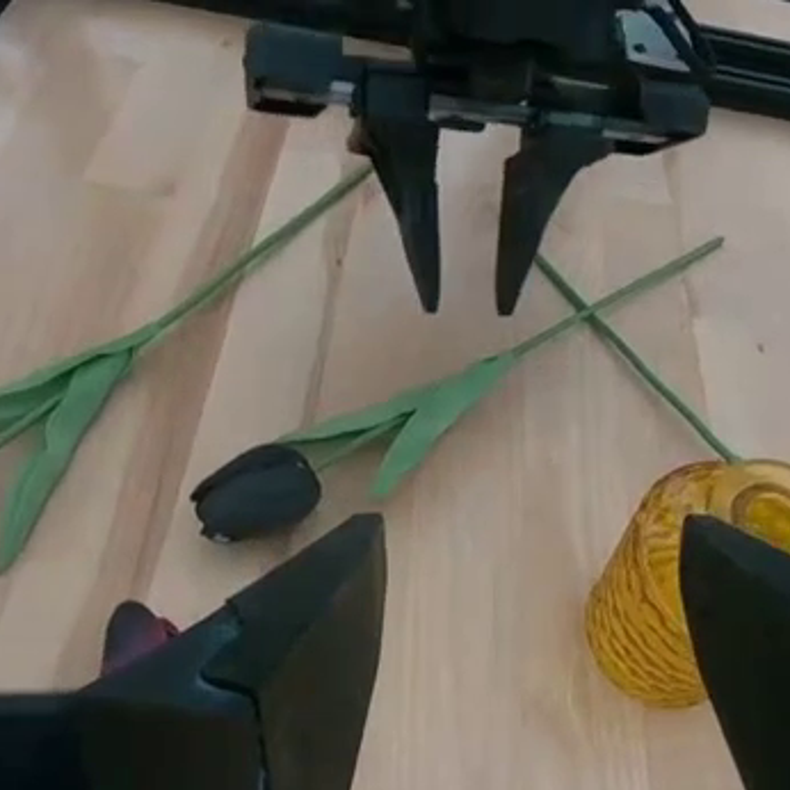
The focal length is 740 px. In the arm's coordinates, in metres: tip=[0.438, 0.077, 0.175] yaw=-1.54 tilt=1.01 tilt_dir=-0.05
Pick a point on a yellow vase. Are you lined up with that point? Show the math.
Yellow vase: at (647, 603)
Spot straight below the gripper: (430, 781)
Offset right in the image: about 0.062 m
Offset up in the image: about 0.041 m
Image right, in the arm's axes = (cos(yaw), sin(yaw)) = (cos(-1.54), sin(-1.54)) = (0.031, -1.000)
Image up, in the arm's axes = (-sin(yaw), cos(yaw)) = (1.000, 0.031)
Move = offset right * image right + offset up * image up = 0.062 * (0.031, -1.000) + 0.041 * (1.000, 0.031) = (0.043, -0.061) m
Target = tip + move = (0.438, 0.077) + (0.043, -0.061) = (0.481, 0.016) m
Distance to move = sqrt(0.043^2 + (-0.061)^2) = 0.075 m
Lined up (within 0.02 m)? 0.075 >= 0.02, so no
